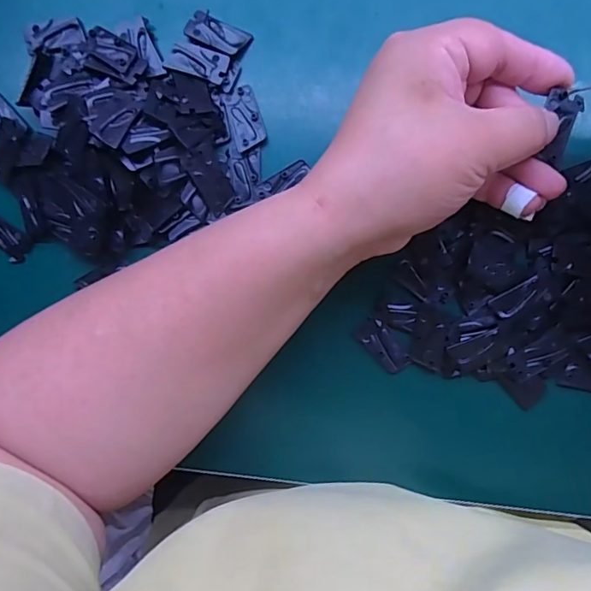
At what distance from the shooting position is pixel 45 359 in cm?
21.9

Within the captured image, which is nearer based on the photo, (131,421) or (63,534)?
(63,534)

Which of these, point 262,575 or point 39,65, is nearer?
point 262,575

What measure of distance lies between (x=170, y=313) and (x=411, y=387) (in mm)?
139

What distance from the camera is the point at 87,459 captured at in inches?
8.63

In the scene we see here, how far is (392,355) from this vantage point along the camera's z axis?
27.4cm

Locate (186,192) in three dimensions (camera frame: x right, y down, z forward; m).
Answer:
(-0.057, -0.055, 0.269)

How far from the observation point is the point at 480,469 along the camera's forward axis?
0.276 m

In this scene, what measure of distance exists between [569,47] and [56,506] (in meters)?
0.323

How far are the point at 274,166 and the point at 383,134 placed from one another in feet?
0.305

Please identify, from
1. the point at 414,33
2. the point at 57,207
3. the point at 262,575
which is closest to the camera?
the point at 262,575

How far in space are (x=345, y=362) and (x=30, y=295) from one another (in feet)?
0.624

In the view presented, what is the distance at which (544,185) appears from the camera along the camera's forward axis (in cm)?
23.2

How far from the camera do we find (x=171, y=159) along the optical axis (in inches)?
10.28

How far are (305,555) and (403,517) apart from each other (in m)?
0.057

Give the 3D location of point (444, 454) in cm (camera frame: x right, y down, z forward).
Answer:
(8.4, 9.0, 27.9)

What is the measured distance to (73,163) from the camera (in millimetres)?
277

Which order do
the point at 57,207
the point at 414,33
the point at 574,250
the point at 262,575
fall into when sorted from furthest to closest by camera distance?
the point at 57,207
the point at 574,250
the point at 414,33
the point at 262,575

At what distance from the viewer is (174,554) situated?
0.197 meters

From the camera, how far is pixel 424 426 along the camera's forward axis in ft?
0.914

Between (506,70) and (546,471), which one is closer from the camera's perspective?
(506,70)

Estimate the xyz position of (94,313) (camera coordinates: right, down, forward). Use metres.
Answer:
(-0.089, 0.008, 0.224)

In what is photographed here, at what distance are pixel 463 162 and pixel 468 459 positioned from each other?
0.168 m
